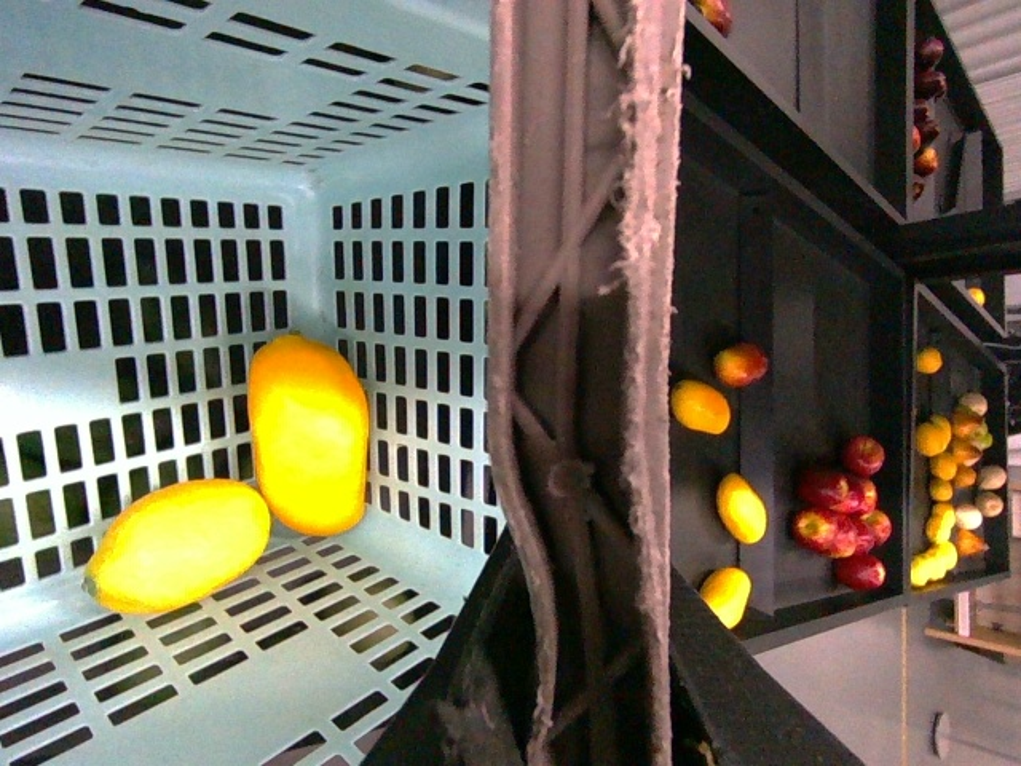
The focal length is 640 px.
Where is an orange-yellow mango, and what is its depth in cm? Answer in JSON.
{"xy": [308, 430], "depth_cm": 30.4}
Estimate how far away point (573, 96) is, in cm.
7.0
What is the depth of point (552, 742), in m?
0.07
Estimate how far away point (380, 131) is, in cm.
26.5
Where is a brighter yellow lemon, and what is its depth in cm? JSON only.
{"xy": [174, 546], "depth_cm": 27.5}
